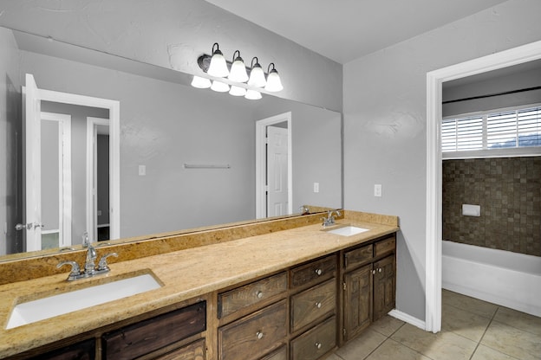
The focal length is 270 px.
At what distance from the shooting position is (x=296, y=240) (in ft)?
6.32

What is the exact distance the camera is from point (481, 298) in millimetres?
2761

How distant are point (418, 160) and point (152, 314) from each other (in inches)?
85.3

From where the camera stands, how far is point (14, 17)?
46.6 inches

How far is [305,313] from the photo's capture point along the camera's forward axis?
5.27 ft

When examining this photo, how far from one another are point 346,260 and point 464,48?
1.77m

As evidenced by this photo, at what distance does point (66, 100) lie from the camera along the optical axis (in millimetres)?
1287

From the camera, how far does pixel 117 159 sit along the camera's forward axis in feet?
4.76

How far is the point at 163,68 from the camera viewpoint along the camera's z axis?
1601mm

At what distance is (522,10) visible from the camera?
5.73 ft

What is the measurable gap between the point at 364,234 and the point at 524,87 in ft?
8.79

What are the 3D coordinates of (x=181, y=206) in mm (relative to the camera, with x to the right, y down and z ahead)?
(-550, 164, 1694)

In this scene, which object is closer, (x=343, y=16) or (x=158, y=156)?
(x=158, y=156)

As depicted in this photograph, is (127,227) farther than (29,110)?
Yes

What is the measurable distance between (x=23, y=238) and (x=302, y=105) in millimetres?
2033

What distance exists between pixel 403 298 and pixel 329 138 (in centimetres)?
158

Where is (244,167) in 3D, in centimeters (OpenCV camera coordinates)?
(-19, -9, 197)

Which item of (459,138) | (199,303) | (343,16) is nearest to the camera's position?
(199,303)

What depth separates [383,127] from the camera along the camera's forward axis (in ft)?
8.07

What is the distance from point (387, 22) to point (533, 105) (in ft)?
7.20

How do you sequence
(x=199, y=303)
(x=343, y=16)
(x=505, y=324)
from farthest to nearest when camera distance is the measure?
1. (x=505, y=324)
2. (x=343, y=16)
3. (x=199, y=303)

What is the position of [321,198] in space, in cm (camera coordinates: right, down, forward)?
(48, 18, 260)
